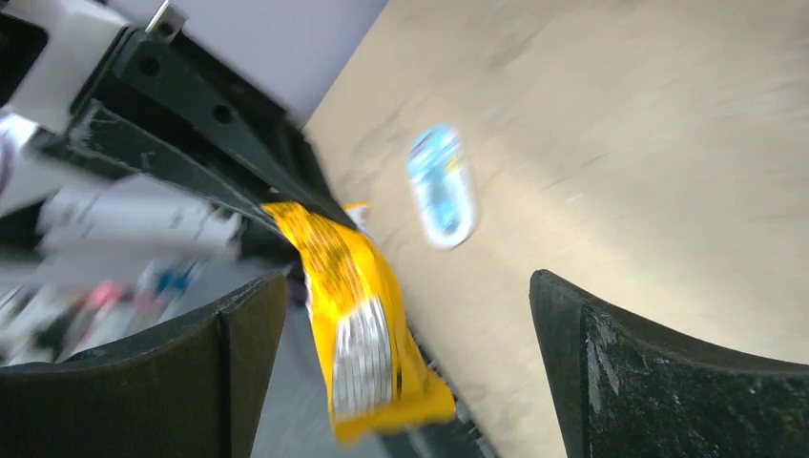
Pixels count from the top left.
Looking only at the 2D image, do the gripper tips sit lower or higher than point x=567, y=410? higher
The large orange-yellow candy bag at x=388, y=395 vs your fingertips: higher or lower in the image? lower
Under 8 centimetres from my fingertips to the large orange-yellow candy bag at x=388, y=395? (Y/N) Y
